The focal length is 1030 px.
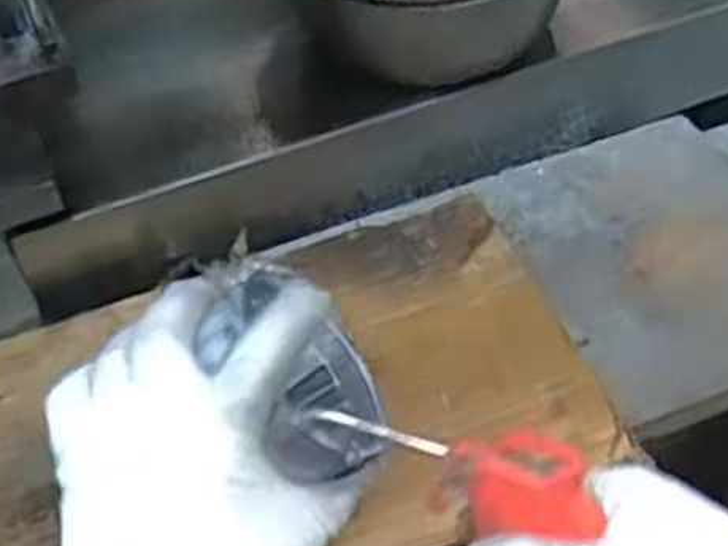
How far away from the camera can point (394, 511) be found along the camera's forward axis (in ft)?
1.569

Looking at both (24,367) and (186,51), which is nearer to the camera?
(24,367)

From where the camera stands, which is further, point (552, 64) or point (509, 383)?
point (552, 64)

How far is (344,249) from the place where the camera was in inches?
23.90

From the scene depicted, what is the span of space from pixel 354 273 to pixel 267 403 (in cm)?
21.8

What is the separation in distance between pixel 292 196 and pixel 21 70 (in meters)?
0.177

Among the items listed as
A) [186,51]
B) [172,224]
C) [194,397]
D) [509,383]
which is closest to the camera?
[194,397]

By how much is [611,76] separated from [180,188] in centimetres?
29.7

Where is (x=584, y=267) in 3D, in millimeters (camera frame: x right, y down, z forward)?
(128, -3, 594)

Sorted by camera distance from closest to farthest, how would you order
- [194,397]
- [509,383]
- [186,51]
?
[194,397]
[509,383]
[186,51]

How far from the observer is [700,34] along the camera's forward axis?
0.732m

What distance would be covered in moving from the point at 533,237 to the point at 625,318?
0.262 feet

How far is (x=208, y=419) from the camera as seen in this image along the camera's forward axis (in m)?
0.386

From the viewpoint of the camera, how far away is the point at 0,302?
566 mm

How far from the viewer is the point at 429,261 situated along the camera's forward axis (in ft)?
1.954

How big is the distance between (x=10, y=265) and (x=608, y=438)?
330 mm

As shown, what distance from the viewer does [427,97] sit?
644 mm

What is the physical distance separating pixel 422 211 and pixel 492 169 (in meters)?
0.074

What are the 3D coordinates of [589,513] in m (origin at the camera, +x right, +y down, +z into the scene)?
(0.087, 0.092, 0.394)

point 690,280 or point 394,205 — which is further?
point 394,205

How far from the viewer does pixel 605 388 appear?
524 mm

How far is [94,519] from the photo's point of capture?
389mm

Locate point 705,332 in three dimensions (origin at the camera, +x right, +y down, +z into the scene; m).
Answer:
(0.184, 0.032, 0.555)
